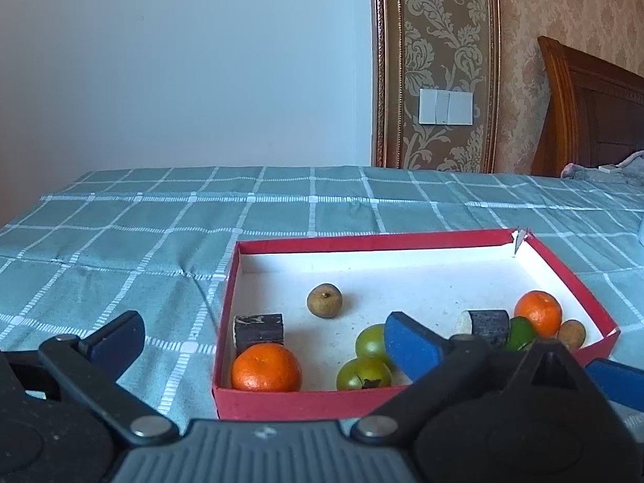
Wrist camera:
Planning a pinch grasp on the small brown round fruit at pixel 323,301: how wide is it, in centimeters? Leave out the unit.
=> 2.9
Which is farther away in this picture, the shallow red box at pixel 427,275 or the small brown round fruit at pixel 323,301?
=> shallow red box
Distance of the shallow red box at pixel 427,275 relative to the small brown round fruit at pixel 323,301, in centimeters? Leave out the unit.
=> 13.1
